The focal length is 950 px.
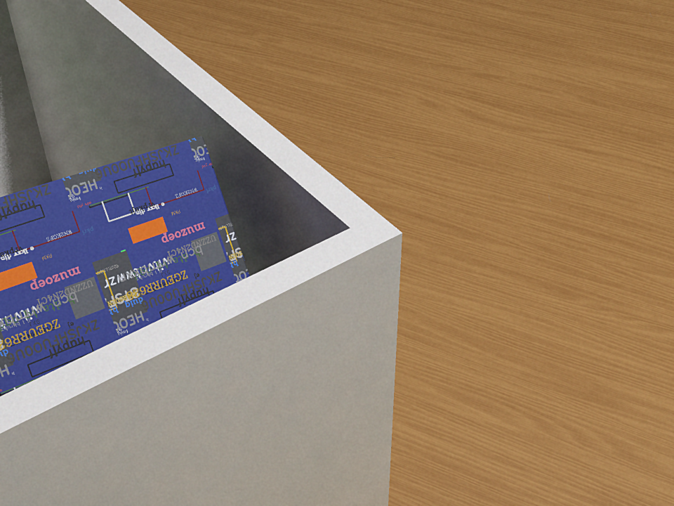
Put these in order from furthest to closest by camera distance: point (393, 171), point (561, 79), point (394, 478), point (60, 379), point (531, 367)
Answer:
point (561, 79) > point (393, 171) > point (531, 367) > point (394, 478) > point (60, 379)

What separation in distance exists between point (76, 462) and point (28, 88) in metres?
0.416

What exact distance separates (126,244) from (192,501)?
0.102 metres

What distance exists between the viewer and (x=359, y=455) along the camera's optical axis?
0.424m

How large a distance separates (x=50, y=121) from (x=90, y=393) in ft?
1.295

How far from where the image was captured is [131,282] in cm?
35.6

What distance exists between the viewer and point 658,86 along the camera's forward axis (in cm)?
84.1

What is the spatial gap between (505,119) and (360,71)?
0.473 ft

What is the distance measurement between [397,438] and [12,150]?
0.347 m

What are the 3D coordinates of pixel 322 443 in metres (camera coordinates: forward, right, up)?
(0.400, -0.006, -0.080)

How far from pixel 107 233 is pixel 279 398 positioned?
89mm

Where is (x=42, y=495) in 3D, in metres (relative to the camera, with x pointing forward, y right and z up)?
(0.311, -0.096, -0.079)

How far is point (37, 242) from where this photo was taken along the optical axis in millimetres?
339

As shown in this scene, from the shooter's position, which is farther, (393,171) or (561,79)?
(561,79)

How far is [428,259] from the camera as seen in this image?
0.672m

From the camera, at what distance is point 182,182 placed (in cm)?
36.8

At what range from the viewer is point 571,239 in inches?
27.04

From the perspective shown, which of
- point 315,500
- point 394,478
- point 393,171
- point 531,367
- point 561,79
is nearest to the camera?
point 315,500

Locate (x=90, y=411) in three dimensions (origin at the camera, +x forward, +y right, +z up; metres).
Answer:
(0.303, -0.079, -0.050)

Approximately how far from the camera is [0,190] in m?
0.693

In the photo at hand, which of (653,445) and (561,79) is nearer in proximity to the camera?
(653,445)

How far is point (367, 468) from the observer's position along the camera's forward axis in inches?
17.15

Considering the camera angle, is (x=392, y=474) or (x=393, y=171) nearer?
(x=392, y=474)
